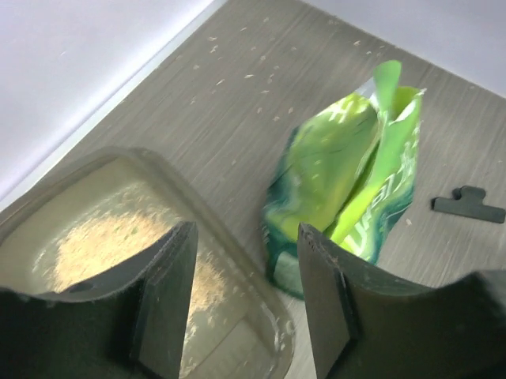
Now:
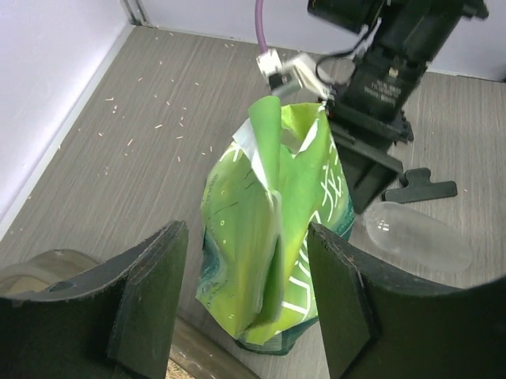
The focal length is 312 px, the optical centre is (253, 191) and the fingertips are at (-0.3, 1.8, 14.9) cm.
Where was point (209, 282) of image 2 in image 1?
[279, 209]
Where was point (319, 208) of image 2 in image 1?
[394, 174]
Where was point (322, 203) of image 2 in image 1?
[397, 171]
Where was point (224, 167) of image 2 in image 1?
[321, 122]
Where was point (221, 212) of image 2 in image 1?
[318, 155]
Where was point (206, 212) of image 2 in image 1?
[301, 151]
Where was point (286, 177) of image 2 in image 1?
[383, 137]
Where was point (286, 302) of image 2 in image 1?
[350, 236]
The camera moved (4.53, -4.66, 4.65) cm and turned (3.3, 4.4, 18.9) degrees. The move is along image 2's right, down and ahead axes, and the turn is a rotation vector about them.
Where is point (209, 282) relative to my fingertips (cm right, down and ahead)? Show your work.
Same point in image 1: (279, 209)
Lens distortion: small
With the camera's turn undone = (279, 209) rotated by (-3.3, -4.4, -18.9) degrees = (263, 221)
Shift in y = 221 - 282 = -61 px
Pixels from centre = 221 - 191 = 30 px
Depth = (focal length * move down - pixels from centre * move ahead) / shift = (312 * (-4.66) - 30 * 4.65) / (-61) = (-1453.92 - 139.5) / (-61) = -1593.42 / (-61) = 26.1 cm
Right of the camera = (x - centre x) * depth / focal length = (209 - 253) * 26.1 / 312 = -3.7 cm
Down from the camera = (y - centre y) * depth / focal length = (282 - 191) * 26.1 / 312 = 7.6 cm
From the fingertips = (right, down, depth) - fingertips = (-3.7, 7.6, 26.1) - (-0.3, 1.8, 14.9) = (-3.4, 5.8, 11.2) cm
Between the fingers? no
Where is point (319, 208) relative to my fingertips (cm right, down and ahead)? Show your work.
Same point in image 1: (394, 174)
Lens distortion: small
With the camera's turn undone = (394, 174) rotated by (-3.3, -4.4, -18.9) degrees = (356, 153)
Shift in y = 153 - 208 = -55 px
Pixels from centre = 153 - 191 = -38 px
Depth = (focal length * move down - pixels from centre * move ahead) / shift = (312 * (-4.66) - (-38) * 4.65) / (-55) = (-1453.92 - (-176.7)) / (-55) = -1277.22 / (-55) = 23.2 cm
Right of the camera = (x - centre x) * depth / focal length = (319 - 253) * 23.2 / 312 = 4.9 cm
Down from the camera = (y - centre y) * depth / focal length = (208 - 191) * 23.2 / 312 = 1.3 cm
From the fingertips = (right, down, depth) - fingertips = (4.9, 1.3, 23.2) - (-0.3, 1.8, 14.9) = (5.2, -0.5, 8.3) cm
Between the fingers? no
